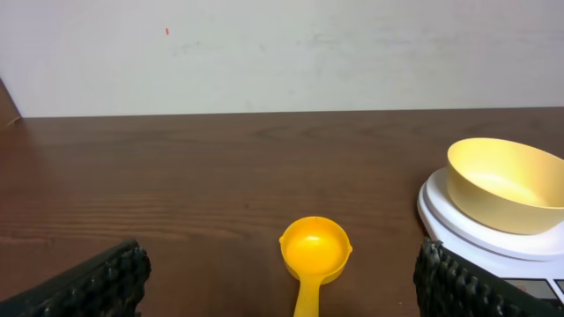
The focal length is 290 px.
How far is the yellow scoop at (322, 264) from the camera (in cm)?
27.0
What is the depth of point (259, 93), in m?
0.589
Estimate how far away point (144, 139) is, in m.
0.519
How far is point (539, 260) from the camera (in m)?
0.259
